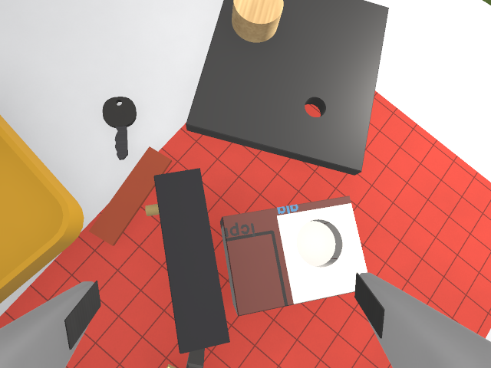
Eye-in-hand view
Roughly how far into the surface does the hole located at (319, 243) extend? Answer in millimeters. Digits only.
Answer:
10
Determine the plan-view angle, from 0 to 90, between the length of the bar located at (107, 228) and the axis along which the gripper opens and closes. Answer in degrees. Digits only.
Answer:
58
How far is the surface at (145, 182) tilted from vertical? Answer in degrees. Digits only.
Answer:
90
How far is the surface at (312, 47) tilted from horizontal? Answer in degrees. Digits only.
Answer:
0
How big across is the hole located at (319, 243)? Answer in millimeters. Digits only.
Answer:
25
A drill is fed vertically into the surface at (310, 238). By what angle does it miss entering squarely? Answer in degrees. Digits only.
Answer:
0
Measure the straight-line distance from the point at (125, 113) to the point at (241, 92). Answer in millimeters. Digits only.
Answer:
76
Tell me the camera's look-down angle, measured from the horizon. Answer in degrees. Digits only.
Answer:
77
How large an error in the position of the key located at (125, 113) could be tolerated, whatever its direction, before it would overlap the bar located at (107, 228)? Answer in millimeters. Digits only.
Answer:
10
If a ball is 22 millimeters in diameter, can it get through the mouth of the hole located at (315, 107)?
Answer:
no
